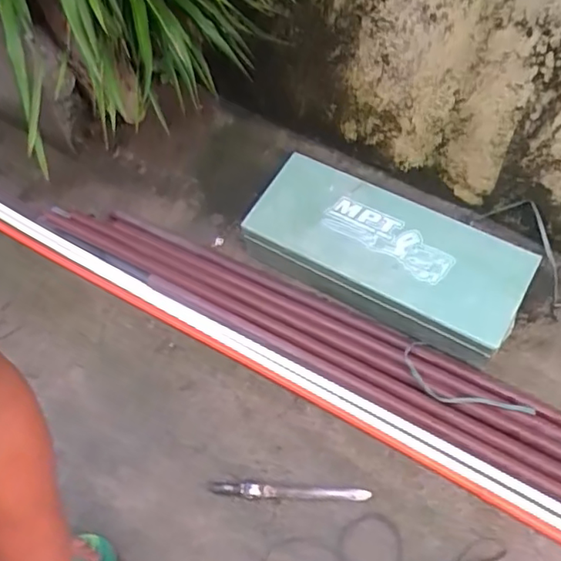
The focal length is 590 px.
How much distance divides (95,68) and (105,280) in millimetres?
582

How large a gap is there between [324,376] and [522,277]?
0.514 metres

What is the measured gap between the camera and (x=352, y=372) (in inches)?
55.53

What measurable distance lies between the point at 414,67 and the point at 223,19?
1.674 ft

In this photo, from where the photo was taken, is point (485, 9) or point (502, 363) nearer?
point (485, 9)

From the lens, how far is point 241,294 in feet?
5.010

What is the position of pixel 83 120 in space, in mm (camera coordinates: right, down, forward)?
(-593, -482, 1768)

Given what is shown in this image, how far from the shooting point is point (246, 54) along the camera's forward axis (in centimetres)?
163.3

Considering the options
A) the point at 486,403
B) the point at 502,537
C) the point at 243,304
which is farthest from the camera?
the point at 243,304

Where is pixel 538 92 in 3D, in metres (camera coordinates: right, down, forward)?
(0.569, -0.416, 1.296)

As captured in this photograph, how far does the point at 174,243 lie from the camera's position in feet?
5.293

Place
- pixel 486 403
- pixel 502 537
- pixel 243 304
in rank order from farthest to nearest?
pixel 243 304 > pixel 486 403 > pixel 502 537

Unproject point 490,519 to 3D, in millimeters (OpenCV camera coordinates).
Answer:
(444, 505, 1242)

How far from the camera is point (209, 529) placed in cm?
124.8

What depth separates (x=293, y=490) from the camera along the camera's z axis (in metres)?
1.283

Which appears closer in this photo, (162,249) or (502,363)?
(502,363)

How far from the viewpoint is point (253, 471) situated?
1.313 meters

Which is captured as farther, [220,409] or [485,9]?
[220,409]

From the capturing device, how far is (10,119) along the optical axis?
1.783 m

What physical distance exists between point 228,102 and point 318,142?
1.036 feet

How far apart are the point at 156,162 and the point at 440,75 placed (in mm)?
831

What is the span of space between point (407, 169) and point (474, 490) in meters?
0.854

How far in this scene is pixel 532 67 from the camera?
49.65 inches
